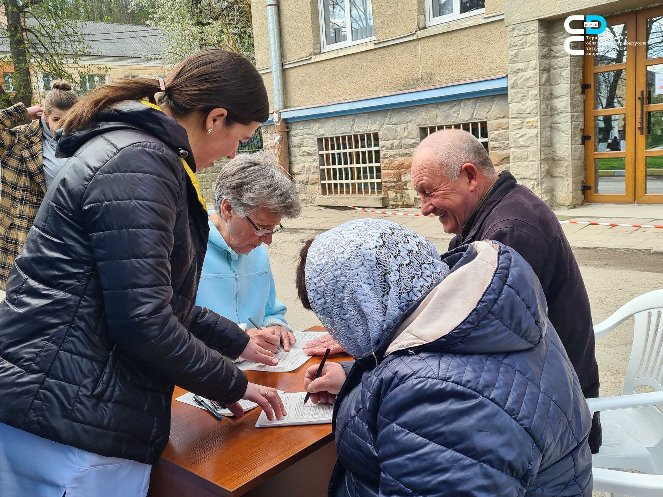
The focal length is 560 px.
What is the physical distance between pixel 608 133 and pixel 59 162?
7.53 m

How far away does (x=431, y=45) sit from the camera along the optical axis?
9703 millimetres

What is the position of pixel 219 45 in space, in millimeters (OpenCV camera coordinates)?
(-3298, -5955, 16453)

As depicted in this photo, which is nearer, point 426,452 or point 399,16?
point 426,452

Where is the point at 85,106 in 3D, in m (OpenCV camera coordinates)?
(-0.66, -0.38, 1.50)

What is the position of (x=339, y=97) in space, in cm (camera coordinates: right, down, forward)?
(17, -306, 1136)

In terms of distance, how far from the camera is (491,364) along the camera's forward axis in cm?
109

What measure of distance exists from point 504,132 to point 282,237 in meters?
4.00

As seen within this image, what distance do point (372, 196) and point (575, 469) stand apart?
32.6 feet

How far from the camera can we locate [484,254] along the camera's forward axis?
1244mm

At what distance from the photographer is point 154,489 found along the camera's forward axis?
174 centimetres

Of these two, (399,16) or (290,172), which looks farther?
(290,172)

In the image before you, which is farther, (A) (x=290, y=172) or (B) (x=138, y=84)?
(A) (x=290, y=172)

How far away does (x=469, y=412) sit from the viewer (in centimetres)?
103

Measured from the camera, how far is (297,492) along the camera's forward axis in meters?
1.87

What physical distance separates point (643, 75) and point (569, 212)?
6.92 ft

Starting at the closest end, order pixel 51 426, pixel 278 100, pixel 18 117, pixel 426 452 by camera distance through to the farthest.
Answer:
pixel 426 452 < pixel 51 426 < pixel 18 117 < pixel 278 100

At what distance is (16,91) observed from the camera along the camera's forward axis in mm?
10508

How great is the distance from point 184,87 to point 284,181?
846 millimetres

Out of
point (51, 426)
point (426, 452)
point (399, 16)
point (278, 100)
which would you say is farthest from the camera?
point (278, 100)

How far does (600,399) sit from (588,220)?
621cm

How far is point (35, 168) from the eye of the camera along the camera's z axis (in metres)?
3.78

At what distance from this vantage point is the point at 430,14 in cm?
981
